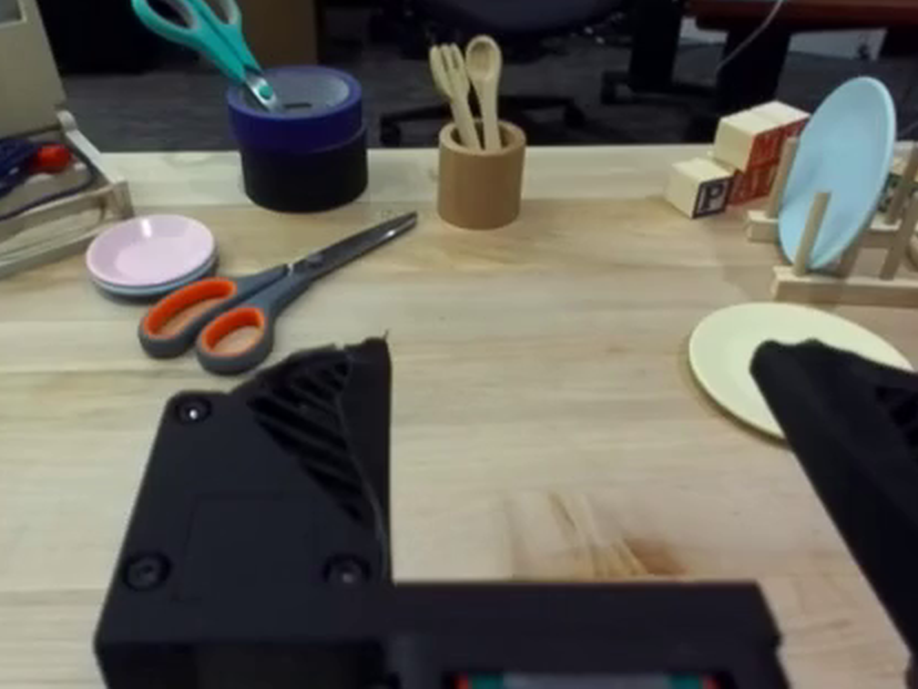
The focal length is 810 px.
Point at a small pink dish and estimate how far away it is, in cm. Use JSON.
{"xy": [154, 249], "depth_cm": 52.4}
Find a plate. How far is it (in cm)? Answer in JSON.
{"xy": [848, 136], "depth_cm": 47.3}
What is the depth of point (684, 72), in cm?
289.6
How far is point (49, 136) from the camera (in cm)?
59.9
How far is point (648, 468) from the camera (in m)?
0.385
